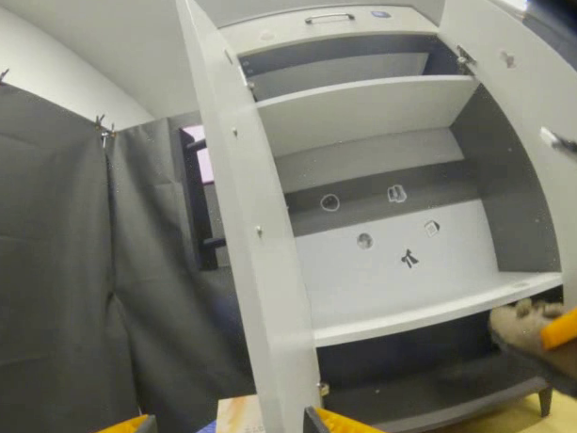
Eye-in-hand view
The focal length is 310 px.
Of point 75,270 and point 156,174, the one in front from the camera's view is point 75,270.
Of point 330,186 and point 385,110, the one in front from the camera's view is point 385,110.
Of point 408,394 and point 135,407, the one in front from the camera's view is point 408,394.
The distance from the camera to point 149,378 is 86.8 cm.
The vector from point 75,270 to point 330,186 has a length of 87.8 cm.
